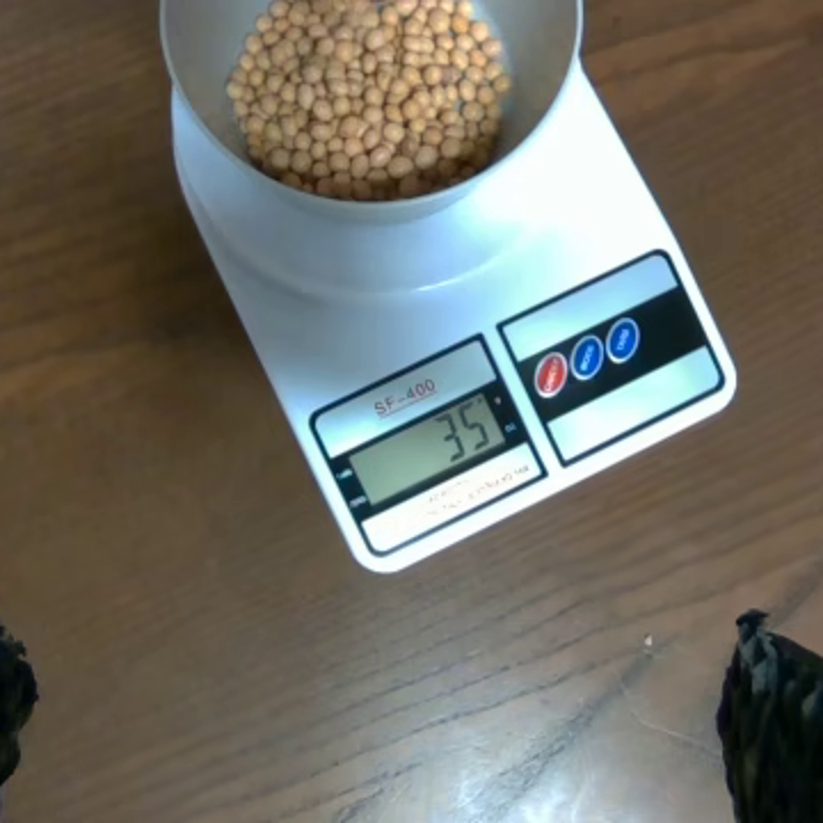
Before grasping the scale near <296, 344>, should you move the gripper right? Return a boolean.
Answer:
false
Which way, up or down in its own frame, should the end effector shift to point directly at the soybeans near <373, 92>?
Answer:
up
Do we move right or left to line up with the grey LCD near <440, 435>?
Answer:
right
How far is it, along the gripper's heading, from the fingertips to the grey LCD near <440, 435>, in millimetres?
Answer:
157 millimetres
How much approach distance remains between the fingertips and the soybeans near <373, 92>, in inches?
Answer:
7.3 inches
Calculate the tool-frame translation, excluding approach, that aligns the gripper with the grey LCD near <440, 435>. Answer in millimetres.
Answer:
21 millimetres to the right, 48 millimetres down
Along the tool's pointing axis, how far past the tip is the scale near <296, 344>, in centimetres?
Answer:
17.0 centimetres
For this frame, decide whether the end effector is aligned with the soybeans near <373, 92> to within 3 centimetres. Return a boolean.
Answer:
false
